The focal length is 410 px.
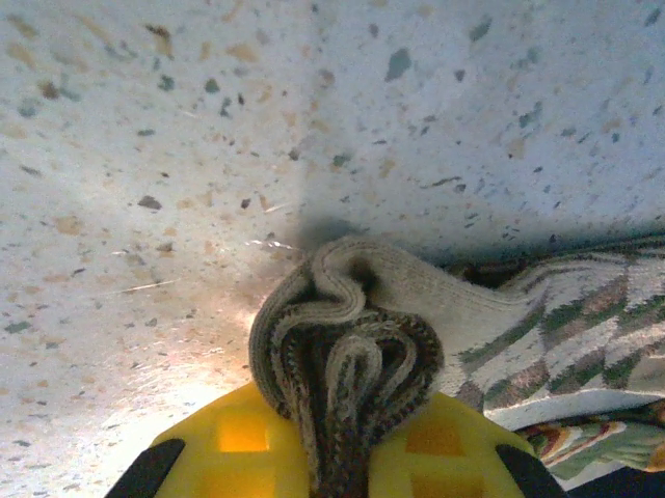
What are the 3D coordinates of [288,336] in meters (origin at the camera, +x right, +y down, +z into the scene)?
(-0.009, 0.017, 0.079)

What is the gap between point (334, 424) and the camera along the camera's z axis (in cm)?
7.2

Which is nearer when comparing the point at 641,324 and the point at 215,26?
the point at 215,26

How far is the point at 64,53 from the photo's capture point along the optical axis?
43mm

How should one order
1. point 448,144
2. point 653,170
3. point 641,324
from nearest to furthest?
point 448,144, point 653,170, point 641,324

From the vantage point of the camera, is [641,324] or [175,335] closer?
[175,335]

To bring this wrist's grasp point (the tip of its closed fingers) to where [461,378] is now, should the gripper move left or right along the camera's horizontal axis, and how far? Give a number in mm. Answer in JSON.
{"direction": "right", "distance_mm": 36}

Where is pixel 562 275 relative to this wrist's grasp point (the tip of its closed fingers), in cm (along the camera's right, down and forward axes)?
(5.5, -2.8, 0.6)

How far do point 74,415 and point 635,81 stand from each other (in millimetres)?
132

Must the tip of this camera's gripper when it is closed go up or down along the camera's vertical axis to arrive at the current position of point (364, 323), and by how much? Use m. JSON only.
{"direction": "up", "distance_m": 0.020}

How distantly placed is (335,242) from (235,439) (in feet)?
0.130

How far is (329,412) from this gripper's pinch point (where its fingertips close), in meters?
0.020

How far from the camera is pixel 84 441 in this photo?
3.98 inches

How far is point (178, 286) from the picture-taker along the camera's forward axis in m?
0.072

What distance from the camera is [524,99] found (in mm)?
64

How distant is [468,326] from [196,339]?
2.40 inches

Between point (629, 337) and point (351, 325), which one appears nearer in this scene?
point (351, 325)

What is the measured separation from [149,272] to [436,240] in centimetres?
5.5

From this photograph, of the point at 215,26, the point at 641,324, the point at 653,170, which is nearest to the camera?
the point at 215,26

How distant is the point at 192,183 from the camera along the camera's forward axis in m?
0.058

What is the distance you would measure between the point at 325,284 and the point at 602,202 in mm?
66

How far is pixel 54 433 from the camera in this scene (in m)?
0.094

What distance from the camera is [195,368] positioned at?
92mm

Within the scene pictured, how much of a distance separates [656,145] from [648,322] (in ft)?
0.233

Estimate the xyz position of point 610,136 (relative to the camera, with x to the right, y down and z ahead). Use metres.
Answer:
(0.053, -0.021, 0.076)

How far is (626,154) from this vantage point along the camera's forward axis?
0.081m

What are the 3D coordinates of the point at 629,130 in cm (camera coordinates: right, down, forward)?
(5.6, -2.3, 7.6)
